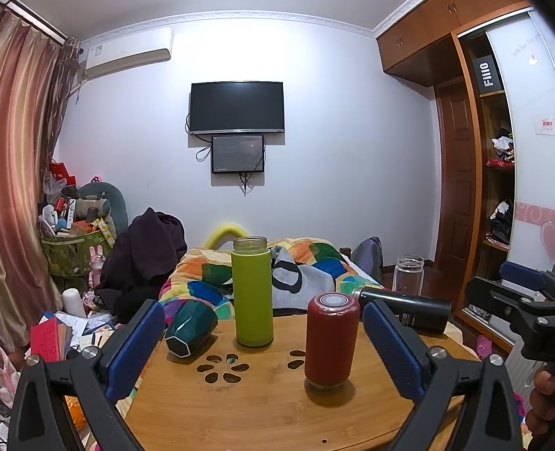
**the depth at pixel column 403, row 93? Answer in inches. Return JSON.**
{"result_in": 77.3}

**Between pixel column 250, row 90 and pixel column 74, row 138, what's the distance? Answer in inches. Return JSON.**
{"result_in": 65.0}

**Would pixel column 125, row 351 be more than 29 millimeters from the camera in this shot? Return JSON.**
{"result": true}

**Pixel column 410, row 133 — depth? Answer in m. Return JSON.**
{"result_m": 2.043}

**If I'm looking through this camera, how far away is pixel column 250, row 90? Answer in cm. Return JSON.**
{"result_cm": 167.3}

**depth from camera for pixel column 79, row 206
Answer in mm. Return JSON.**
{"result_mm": 1381}

